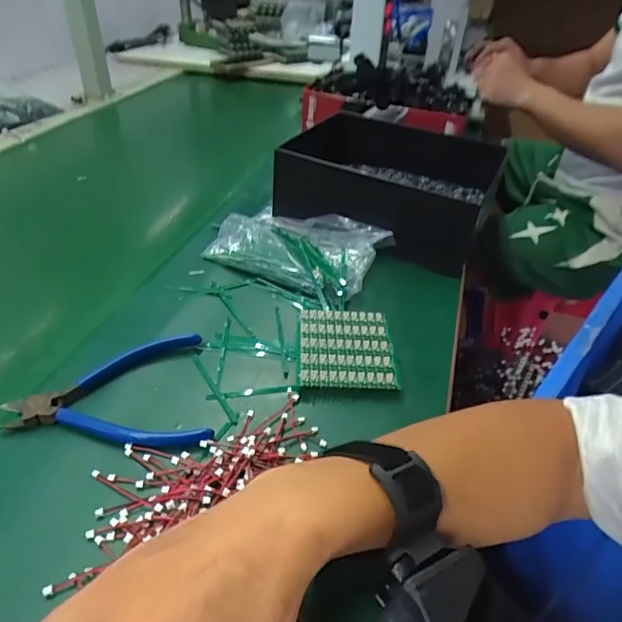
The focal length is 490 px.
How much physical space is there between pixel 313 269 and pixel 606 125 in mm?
747

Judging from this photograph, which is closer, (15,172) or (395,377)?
(395,377)

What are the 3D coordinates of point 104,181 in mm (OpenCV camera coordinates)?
(-459, -288, 1081)

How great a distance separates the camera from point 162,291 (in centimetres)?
47.3

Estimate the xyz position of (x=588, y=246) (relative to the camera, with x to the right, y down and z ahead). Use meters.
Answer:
(0.546, -0.127, 0.956)

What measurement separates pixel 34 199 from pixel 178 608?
0.96 meters

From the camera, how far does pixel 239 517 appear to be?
21.4cm

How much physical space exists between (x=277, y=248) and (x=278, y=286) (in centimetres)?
4.5

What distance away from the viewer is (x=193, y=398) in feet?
1.23

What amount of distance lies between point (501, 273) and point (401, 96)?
428 mm

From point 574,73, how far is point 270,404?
1.25m

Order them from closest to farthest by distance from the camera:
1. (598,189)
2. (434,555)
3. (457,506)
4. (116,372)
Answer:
(434,555) < (457,506) < (116,372) < (598,189)

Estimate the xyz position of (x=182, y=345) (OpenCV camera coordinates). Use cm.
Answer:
(-10.8, 2.9, 40.9)

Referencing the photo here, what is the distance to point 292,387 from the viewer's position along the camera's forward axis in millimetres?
380

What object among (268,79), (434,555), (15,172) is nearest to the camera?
(434,555)

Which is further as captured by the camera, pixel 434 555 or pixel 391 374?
pixel 391 374

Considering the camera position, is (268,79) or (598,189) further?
(268,79)

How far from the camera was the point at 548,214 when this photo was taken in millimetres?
987

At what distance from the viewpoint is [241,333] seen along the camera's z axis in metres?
0.43

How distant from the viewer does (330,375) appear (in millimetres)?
382

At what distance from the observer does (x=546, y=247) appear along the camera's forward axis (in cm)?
98.3

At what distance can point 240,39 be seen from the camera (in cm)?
132.1

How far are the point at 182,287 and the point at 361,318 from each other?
0.595 feet
